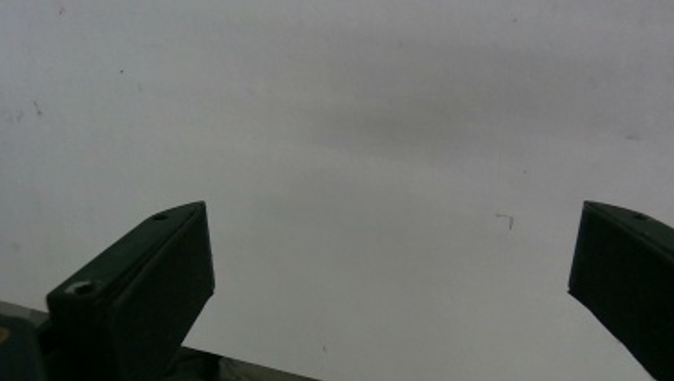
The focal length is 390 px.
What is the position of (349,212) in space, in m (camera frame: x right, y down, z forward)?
(0.006, 0.010, 0.173)

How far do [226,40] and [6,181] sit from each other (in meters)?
0.160

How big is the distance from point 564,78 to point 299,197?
11.5cm

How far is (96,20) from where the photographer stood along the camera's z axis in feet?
0.606

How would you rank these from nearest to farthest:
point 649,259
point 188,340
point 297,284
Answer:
point 649,259 < point 297,284 < point 188,340

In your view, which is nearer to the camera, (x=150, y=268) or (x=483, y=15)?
(x=150, y=268)

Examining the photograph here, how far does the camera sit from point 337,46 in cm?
15.7

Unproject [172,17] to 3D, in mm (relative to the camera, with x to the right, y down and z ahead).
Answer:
(-71, -75, 174)

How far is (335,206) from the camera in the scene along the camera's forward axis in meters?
0.174

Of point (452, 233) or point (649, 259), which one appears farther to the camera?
point (452, 233)

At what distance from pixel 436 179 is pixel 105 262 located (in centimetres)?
12.1

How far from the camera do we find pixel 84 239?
0.722 feet

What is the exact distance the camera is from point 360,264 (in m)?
0.177

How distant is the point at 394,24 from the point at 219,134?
90mm

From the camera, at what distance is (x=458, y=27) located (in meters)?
0.143

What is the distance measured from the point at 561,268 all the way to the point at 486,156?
55 millimetres

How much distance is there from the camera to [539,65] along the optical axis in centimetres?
13.9

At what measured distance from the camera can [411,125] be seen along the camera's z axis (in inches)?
6.15

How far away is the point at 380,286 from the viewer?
17.7 centimetres

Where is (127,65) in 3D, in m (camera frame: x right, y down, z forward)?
(-0.097, -0.058, 0.186)

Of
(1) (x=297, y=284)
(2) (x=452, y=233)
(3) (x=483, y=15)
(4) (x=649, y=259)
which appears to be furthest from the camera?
(1) (x=297, y=284)

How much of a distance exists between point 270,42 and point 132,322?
0.130 metres

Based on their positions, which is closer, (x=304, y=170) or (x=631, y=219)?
(x=631, y=219)
